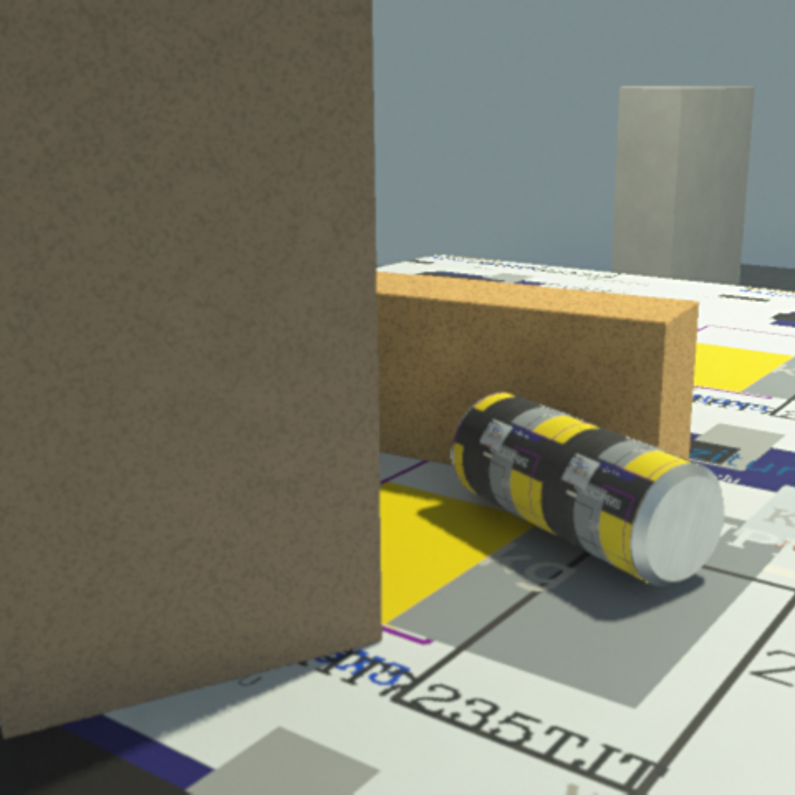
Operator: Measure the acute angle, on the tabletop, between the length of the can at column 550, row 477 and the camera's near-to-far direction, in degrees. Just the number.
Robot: 32
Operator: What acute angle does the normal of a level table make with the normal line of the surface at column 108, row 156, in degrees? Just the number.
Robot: 90
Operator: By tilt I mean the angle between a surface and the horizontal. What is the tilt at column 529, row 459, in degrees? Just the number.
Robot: 61
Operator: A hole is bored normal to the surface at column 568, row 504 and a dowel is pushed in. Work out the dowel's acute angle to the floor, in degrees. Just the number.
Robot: 5
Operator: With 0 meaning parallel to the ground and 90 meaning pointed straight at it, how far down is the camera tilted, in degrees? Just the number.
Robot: 16
